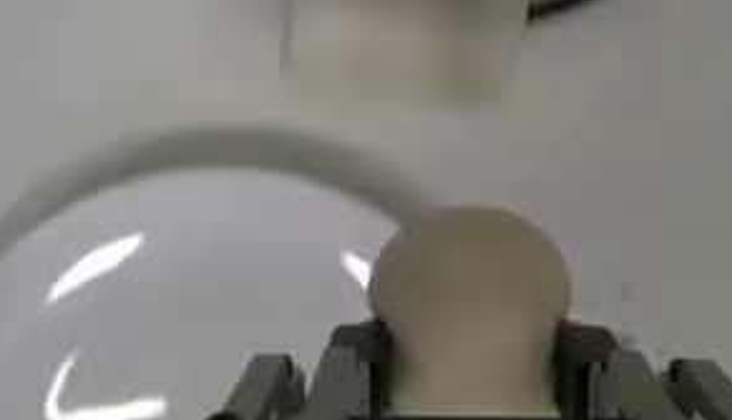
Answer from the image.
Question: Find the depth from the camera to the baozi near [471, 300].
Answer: The baozi near [471, 300] sits 8.7 in from the camera.

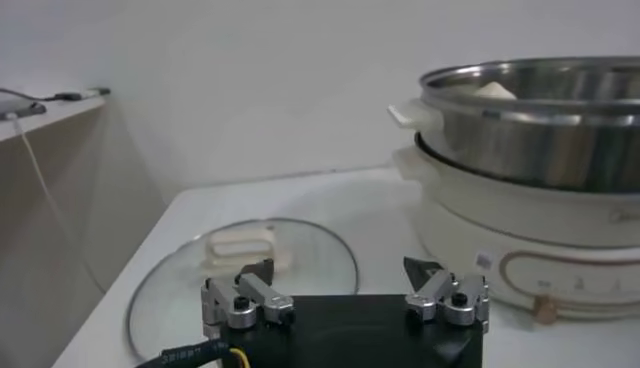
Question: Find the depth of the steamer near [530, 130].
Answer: The steamer near [530, 130] sits 10.3 in from the camera.

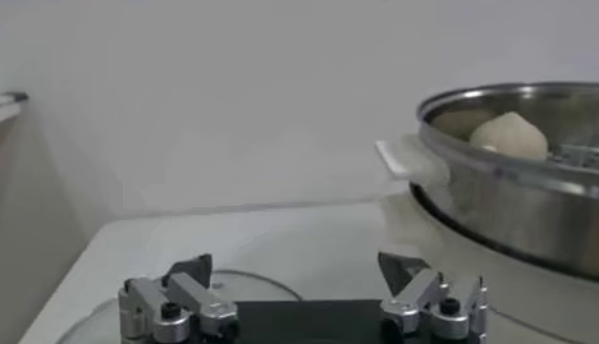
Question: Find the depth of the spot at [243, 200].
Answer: The spot at [243, 200] sits 27.8 in from the camera.

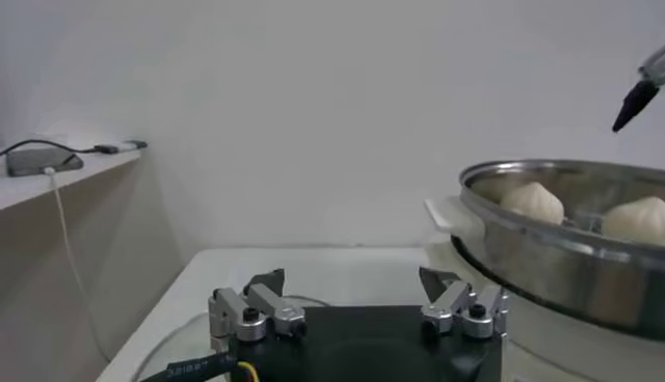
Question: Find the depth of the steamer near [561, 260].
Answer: The steamer near [561, 260] sits 10.5 in from the camera.

